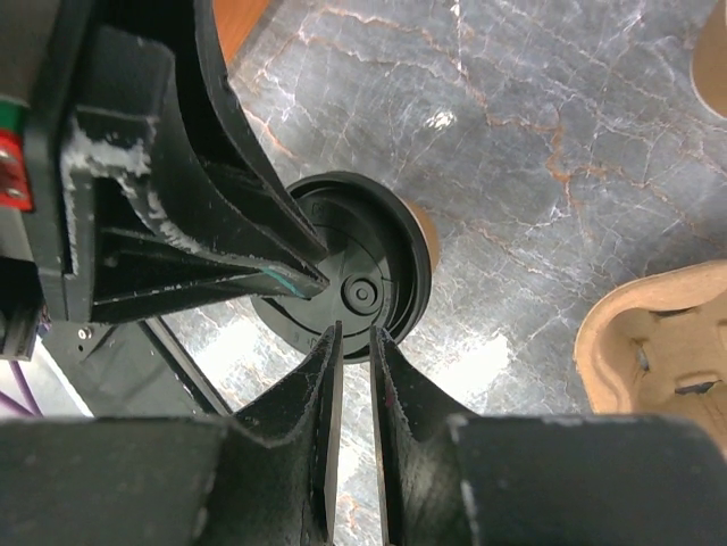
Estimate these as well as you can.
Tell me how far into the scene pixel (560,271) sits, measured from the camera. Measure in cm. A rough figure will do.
roughly 25 cm

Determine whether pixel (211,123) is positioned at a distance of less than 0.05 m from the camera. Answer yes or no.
no

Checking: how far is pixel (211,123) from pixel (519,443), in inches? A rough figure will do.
roughly 4 in

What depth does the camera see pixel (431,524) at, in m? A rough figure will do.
roughly 0.05 m

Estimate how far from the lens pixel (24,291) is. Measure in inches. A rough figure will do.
roughly 5 in

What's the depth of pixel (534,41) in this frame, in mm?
roughly 239 mm

